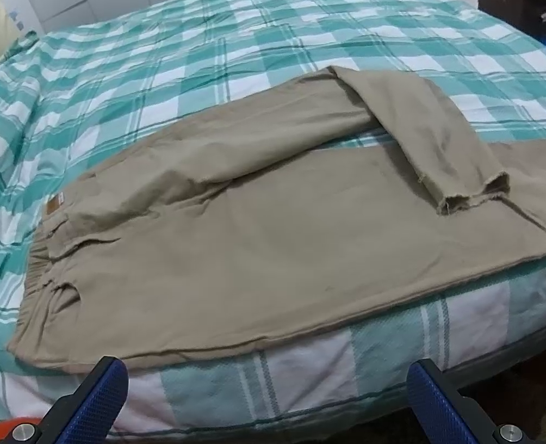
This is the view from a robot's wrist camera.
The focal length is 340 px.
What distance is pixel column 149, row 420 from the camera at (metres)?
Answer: 0.273 m
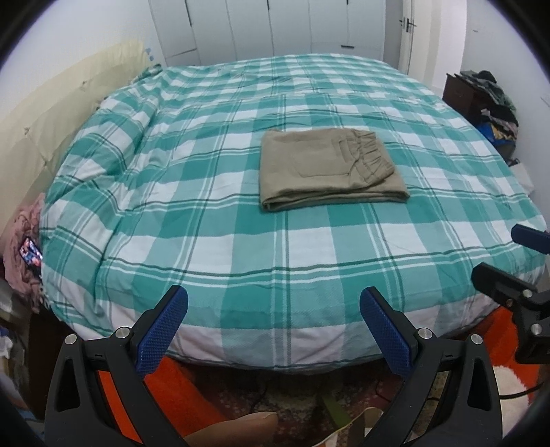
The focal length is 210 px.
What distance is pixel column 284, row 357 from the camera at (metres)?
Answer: 0.269 m
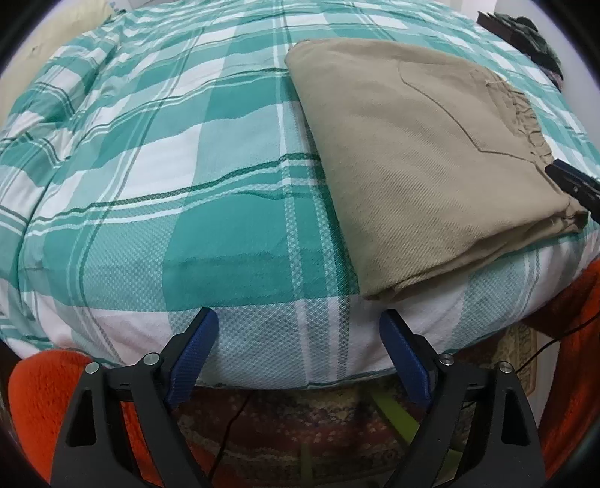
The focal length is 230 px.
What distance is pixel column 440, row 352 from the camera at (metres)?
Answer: 0.133 m
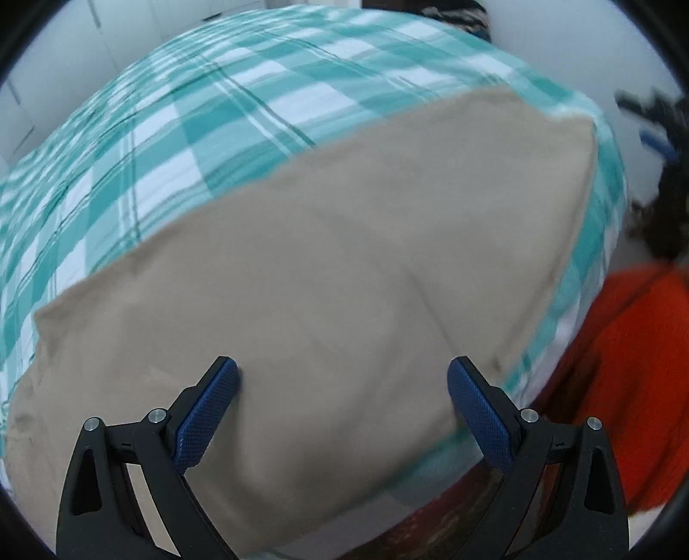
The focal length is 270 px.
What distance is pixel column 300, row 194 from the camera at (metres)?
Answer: 0.183 m
